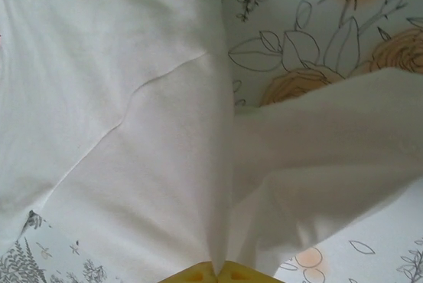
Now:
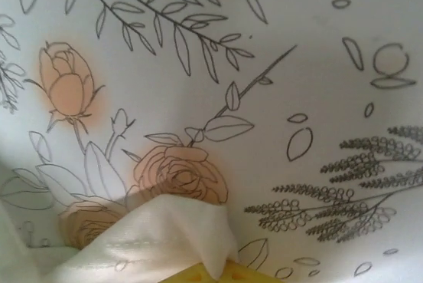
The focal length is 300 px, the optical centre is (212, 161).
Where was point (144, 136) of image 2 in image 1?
[406, 19]
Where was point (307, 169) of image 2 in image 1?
out of view
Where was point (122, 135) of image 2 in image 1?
[386, 15]
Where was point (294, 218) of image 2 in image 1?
out of view
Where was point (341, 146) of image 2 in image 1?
out of view
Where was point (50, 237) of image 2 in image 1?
[249, 99]
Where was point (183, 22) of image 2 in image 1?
out of view
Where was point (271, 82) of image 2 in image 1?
out of view
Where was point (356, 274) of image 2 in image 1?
out of view
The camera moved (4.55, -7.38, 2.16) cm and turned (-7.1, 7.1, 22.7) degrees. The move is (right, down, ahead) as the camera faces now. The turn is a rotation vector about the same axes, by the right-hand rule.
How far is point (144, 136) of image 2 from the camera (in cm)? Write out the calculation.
Same point in image 1: (406, 19)
Lens distortion: small
Corrected for the turn = (406, 19) rotated by (7.1, -7.1, -22.7) degrees = (295, -79)
Shift in y = -79 - 136 = -215 px
Pixels from centre = -79 - 161 = -240 px
Depth = (focal length * move down - pixels from centre * move ahead) / shift = (300 * (-7.38) - (-240) * 2.16) / (-215) = (-2214 - (-518.4)) / (-215) = -1695.6 / (-215) = 7.9 cm
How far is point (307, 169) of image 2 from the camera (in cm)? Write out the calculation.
Same point in image 1: out of view, so can't triangulate
Depth: about 7.0 cm
